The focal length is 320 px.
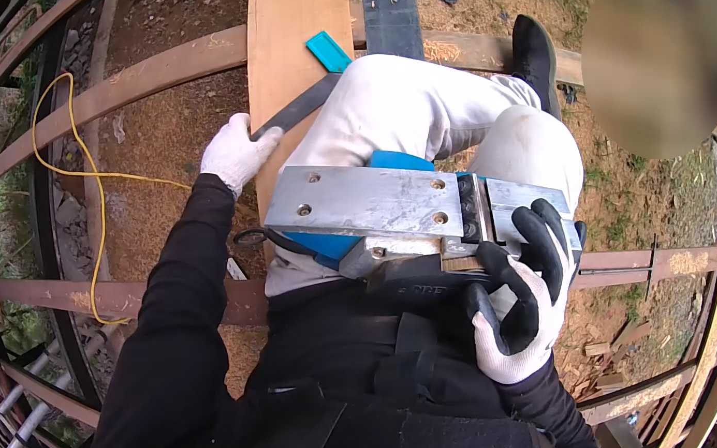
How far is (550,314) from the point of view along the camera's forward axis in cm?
20.5

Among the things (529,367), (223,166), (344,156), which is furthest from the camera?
(223,166)

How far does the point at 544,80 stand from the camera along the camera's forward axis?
0.527 m

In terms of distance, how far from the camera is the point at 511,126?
0.341 meters

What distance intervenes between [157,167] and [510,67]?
1772 mm

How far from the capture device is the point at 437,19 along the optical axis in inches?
53.90

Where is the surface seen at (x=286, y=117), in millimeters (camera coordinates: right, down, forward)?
(-120, -180, 505)

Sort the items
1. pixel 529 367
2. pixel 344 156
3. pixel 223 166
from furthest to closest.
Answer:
pixel 223 166 > pixel 344 156 > pixel 529 367

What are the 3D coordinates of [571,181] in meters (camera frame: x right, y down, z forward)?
(0.262, -0.058, 0.326)

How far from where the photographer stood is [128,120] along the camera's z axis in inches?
61.03

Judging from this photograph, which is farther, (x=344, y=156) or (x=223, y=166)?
(x=223, y=166)

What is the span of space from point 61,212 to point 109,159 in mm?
680

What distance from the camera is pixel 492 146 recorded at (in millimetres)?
359

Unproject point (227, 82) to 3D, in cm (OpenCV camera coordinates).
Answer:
(-68.8, -77.1, 148.1)

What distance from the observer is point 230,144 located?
1.445 feet

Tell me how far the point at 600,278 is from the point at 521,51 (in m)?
0.565

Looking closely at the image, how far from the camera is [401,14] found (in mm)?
490

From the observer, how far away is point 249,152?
0.443m

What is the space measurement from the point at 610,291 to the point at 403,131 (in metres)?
1.908

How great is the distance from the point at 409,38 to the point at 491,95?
0.585ft

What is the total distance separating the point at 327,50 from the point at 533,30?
0.409 m

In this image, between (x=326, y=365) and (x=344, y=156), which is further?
(x=344, y=156)
